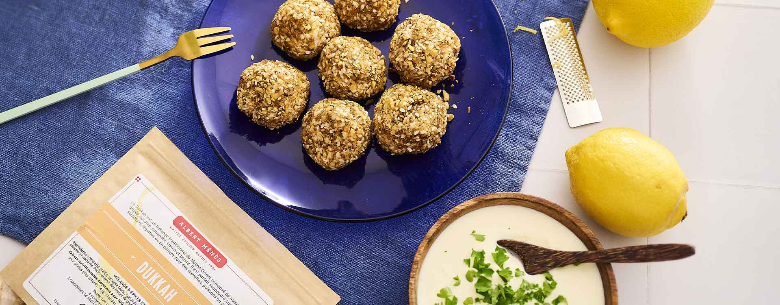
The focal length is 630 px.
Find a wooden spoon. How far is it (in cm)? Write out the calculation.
Pixel: (613, 255)
Edge pixels: (501, 246), (694, 252)
Span in pixels = √((694 − 501)² + (252 − 246)²) = 193 px
Physical span ≈ 12.3 cm
Depth = focal length × physical span ÷ span in pixels = 630 × 12.3 ÷ 193 = 40.2 cm
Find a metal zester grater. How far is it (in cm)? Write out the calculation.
Pixel: (570, 72)
Edge pixels: (554, 19), (586, 123)
Span in pixels = √((586 − 554)² + (123 − 19)²) = 109 px
Physical span ≈ 8.2 cm
Depth = focal length × physical span ÷ span in pixels = 630 × 8.2 ÷ 109 = 47.4 cm
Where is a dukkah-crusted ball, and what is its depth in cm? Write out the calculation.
Pixel: (409, 119)
Edge pixels: (373, 122), (447, 117)
Span in pixels = √((447 − 373)² + (122 − 117)²) = 74 px
Physical span ≈ 4.8 cm
Depth = focal length × physical span ÷ span in pixels = 630 × 4.8 ÷ 74 = 40.9 cm
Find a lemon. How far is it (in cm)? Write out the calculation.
Pixel: (627, 182)
Edge pixels: (569, 148), (683, 217)
Span in pixels = √((683 − 569)² + (217 − 148)²) = 133 px
Physical span ≈ 8.7 cm
Depth = focal length × physical span ÷ span in pixels = 630 × 8.7 ÷ 133 = 41.2 cm
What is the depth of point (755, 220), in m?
0.47
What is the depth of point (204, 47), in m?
0.44
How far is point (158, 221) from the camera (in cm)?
45.6
